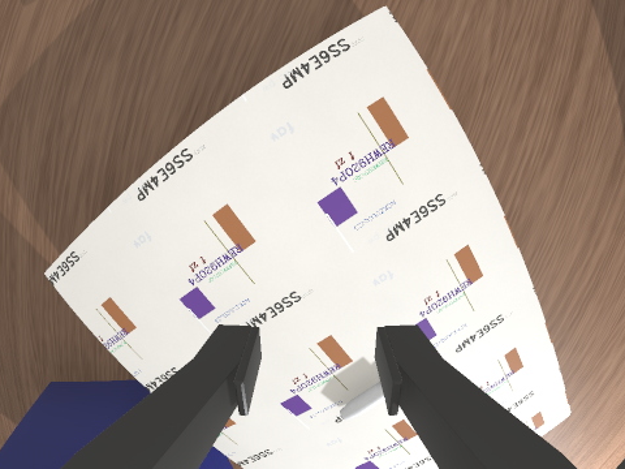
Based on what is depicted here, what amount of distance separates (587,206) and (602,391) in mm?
173

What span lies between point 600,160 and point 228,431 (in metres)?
0.237

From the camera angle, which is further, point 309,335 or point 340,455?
point 340,455

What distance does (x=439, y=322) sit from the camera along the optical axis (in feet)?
0.434

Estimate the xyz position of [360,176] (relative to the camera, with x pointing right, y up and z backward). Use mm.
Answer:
(15, 19, -115)

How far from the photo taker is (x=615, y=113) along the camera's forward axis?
5.71 inches

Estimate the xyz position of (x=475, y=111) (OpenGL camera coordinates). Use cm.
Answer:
(7.3, 5.5, -14.4)

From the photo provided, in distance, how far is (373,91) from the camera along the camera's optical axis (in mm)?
107

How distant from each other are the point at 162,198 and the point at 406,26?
0.390 feet

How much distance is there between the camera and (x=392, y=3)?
129 mm

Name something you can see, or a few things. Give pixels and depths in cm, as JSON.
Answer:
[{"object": "book", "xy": [320, 257], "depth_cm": 12.2}, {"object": "plug", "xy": [363, 401], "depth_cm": 13.4}]

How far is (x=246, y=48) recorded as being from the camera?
0.132 metres

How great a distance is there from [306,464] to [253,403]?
0.049 m

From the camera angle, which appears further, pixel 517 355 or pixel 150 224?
pixel 517 355

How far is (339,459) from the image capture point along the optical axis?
15.3cm

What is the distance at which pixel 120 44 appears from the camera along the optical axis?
0.127 metres

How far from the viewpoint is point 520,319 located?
135mm
